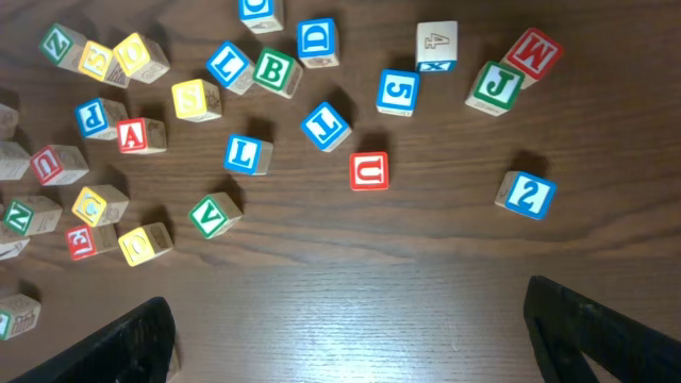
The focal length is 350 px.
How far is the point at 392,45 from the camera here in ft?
0.986

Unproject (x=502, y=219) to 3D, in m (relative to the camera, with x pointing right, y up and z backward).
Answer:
(0.141, -0.025, -0.293)

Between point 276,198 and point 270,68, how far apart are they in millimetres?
116

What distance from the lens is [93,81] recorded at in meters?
0.354

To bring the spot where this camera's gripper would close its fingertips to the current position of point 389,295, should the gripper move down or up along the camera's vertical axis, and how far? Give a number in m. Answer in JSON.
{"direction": "down", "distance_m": 0.061}

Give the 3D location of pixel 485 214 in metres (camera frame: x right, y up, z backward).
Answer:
(0.128, -0.021, -0.295)

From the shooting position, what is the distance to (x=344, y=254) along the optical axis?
0.318 metres

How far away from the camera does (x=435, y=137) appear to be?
0.979 feet

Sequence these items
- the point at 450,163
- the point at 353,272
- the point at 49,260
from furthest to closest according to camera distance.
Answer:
1. the point at 49,260
2. the point at 353,272
3. the point at 450,163

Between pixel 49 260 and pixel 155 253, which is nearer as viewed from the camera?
pixel 155 253

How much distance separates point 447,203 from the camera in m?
0.300

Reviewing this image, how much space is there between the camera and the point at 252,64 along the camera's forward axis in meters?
0.299

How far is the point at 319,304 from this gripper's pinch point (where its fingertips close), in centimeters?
24.2

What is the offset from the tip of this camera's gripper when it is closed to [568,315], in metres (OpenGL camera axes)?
(0.052, 0.007, 0.019)

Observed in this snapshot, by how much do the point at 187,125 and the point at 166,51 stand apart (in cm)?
7.6

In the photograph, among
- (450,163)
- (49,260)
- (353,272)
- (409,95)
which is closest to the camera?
(409,95)

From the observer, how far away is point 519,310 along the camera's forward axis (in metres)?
0.294

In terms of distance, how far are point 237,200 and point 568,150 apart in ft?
0.963

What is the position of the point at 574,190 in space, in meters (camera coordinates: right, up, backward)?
(0.195, -0.001, -0.282)

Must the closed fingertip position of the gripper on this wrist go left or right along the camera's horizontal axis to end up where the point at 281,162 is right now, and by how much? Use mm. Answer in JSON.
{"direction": "left", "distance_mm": 52}

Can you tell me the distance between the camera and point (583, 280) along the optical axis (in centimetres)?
28.4

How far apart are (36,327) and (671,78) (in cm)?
65.3

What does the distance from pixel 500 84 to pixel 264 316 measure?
0.291 meters

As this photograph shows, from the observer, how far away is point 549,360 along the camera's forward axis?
8.4cm

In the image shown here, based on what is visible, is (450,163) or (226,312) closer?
(450,163)

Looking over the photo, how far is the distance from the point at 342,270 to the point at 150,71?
26.1 centimetres

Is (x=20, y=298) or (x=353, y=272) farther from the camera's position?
(x=20, y=298)
